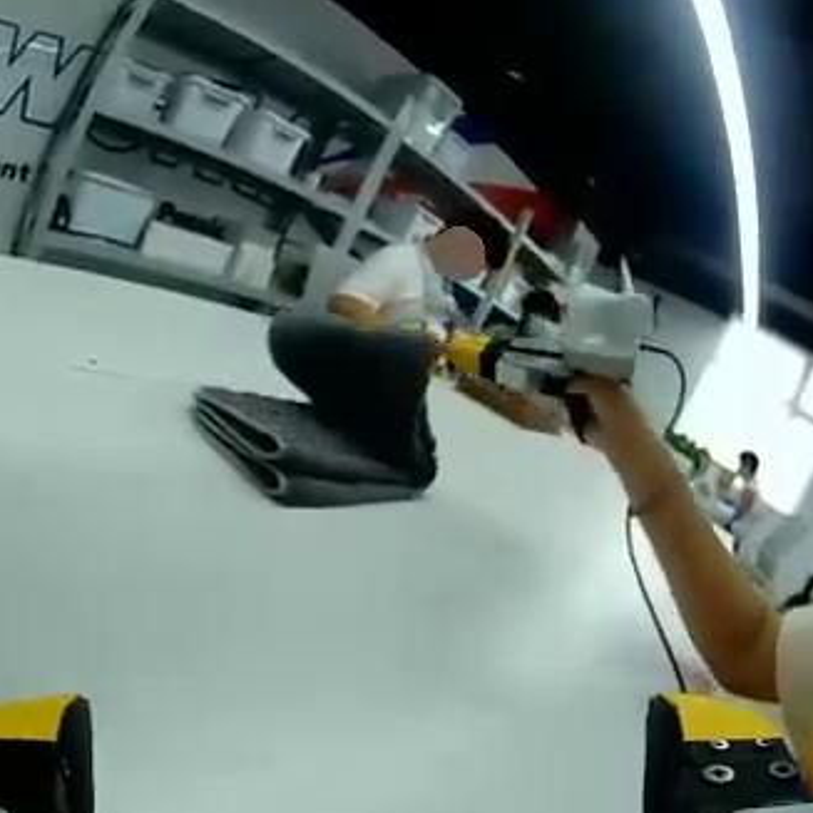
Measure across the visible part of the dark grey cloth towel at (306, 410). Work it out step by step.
Real size ≈ 20.1 cm
Opposite edges: (197, 418), (423, 403)
Size in pixels = √((423 − 197)² + (418 − 403)²) = 226 px
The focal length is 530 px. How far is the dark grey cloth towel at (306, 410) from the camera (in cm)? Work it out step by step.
Distance = focal length × real size ÷ size in pixels = 530 × 20.1 ÷ 226 = 47.1 cm
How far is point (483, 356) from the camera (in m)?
0.472
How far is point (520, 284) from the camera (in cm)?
404.0
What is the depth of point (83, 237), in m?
1.831
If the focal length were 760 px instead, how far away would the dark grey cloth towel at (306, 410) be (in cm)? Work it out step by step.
Distance = focal length × real size ÷ size in pixels = 760 × 20.1 ÷ 226 = 67.6 cm
